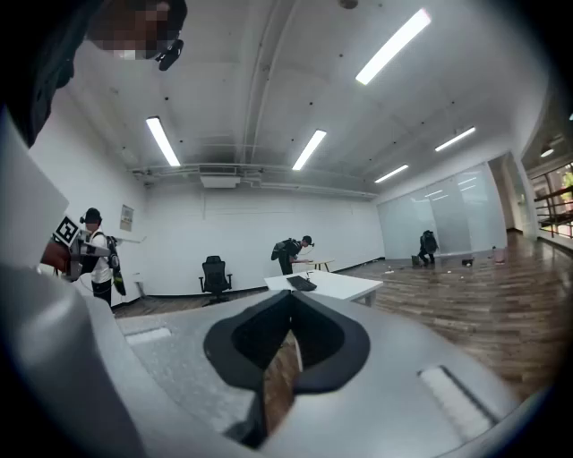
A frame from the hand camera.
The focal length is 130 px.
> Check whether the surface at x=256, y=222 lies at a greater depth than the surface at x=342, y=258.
No.
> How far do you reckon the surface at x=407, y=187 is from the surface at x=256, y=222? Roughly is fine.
4.7m.
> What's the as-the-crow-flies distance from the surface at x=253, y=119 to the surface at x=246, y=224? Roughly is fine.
2.4m.
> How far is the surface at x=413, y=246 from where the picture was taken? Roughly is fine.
3.2m.
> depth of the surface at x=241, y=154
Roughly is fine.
2.9m.
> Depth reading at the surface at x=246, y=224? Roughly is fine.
3.4m.
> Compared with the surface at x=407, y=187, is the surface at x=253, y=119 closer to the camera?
Yes.
